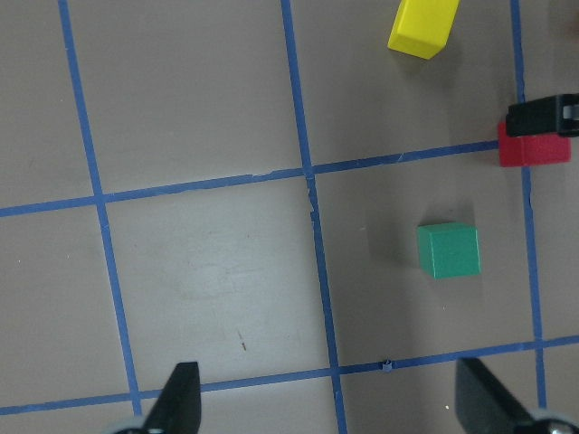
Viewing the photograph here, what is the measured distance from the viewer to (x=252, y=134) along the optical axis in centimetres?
46.4

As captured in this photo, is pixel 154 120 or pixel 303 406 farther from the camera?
pixel 303 406

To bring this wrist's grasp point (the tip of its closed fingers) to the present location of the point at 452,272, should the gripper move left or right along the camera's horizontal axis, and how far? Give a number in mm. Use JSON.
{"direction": "right", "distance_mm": 151}

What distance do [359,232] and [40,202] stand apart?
36.3 centimetres

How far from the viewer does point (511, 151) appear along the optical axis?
0.437m

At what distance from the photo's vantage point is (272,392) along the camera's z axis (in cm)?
49.8

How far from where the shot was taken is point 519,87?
0.456 metres

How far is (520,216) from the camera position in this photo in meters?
0.472

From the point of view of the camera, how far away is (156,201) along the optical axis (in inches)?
18.64

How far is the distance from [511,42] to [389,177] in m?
0.194

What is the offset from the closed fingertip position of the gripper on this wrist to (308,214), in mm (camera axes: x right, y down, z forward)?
(7, -62, 314)

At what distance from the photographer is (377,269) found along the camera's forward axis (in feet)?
1.576

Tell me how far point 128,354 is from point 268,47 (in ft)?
1.266

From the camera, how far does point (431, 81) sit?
17.98 inches

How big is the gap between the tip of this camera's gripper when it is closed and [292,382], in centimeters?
36.3

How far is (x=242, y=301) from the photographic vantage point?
0.486m

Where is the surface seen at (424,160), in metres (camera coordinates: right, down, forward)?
(0.148, -0.065, 0.466)

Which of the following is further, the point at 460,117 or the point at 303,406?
the point at 303,406

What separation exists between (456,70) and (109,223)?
16.58 inches

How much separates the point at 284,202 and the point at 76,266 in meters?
0.250

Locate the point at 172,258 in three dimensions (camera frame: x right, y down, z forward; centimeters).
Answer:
(-13.7, 4.5, 48.1)

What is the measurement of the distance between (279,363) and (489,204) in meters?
0.302

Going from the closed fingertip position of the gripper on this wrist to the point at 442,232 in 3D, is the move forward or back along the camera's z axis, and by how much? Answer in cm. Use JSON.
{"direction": "forward", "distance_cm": 26.5}

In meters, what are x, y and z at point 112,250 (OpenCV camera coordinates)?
(-0.205, 0.036, 0.480)
